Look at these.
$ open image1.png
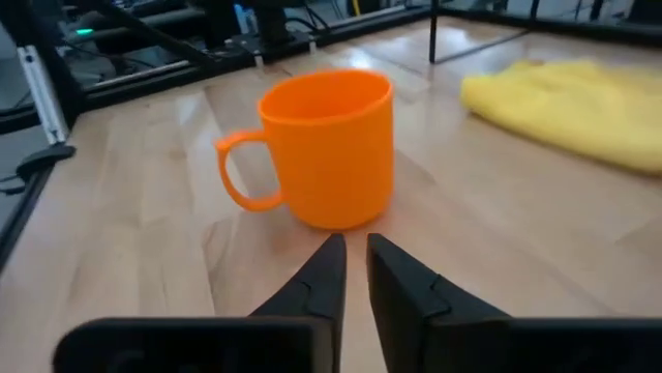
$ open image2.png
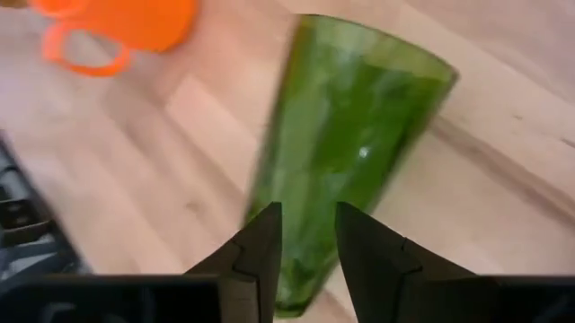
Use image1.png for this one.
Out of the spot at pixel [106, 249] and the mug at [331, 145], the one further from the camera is the spot at pixel [106, 249].
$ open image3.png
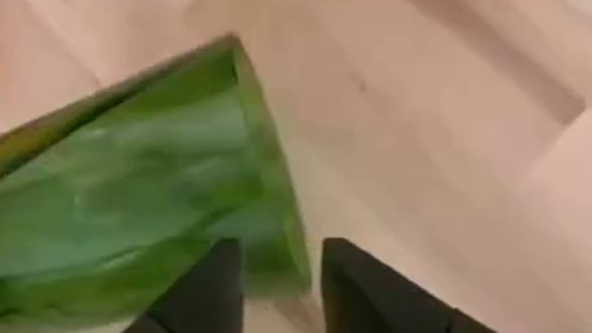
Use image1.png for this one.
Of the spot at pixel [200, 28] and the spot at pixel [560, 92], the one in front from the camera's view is the spot at pixel [560, 92].
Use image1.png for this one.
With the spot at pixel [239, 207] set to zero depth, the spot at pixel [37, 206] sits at 0.049 m.
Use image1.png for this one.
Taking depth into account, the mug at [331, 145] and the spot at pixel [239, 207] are 0.127 m apart.
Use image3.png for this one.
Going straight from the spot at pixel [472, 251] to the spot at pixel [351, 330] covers 0.156 m.
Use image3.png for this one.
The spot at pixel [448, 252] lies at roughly 0.236 m from the camera.
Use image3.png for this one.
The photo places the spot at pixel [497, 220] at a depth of 0.238 m.
